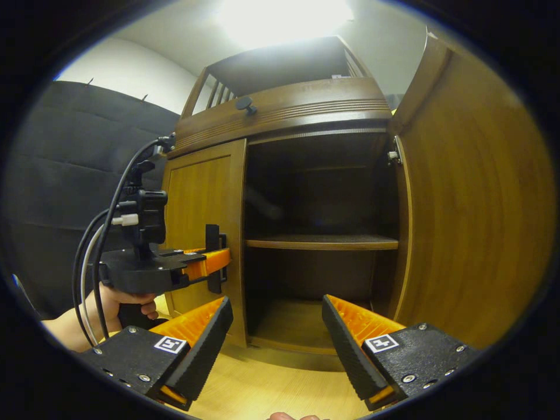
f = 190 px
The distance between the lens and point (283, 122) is 259 millimetres.
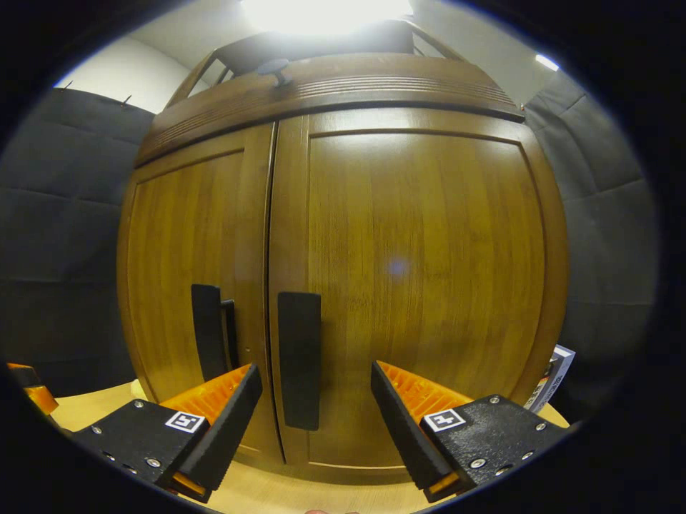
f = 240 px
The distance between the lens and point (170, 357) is 196 millimetres.
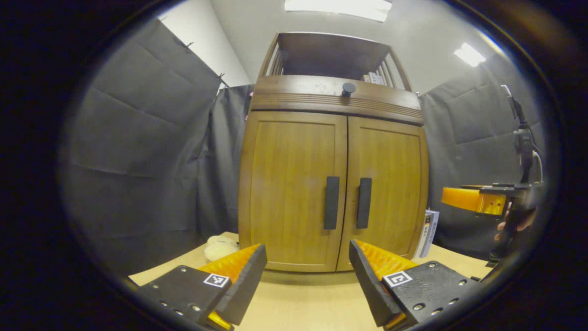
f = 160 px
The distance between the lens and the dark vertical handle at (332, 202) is 391 millimetres.
